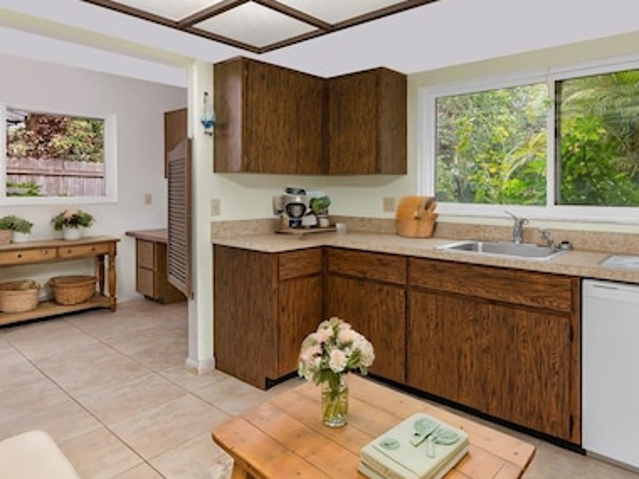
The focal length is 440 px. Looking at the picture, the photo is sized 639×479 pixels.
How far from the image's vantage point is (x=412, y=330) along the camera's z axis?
2681 mm

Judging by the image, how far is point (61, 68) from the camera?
499 centimetres

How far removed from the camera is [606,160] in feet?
7.97

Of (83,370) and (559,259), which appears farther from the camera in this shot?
(83,370)

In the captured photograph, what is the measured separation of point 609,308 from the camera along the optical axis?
1.85 metres

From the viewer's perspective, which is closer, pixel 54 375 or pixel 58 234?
pixel 54 375

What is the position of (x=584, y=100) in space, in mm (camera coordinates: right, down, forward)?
(1682, -889, 2500)

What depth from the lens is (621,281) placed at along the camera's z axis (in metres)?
1.81

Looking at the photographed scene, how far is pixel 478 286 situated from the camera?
2.32 m

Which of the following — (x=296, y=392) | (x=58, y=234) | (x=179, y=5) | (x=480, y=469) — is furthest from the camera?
(x=58, y=234)

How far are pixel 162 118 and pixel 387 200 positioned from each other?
3.41m

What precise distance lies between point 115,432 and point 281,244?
1.36 meters

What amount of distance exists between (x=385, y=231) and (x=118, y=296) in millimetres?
3495

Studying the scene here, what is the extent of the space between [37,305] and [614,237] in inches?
202

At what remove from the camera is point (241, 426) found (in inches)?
67.2

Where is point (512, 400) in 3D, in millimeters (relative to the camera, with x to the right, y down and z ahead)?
(1039, 864, 2231)

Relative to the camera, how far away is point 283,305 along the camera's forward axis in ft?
9.76

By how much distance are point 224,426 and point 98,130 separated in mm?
4612

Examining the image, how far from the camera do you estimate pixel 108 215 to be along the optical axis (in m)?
5.44

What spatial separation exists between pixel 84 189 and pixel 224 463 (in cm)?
404

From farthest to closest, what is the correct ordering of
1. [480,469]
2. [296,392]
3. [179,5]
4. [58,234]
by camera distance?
[58,234]
[179,5]
[296,392]
[480,469]

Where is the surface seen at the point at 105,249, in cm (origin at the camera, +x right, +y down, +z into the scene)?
(-213, 9, 506)

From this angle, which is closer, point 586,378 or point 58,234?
point 586,378
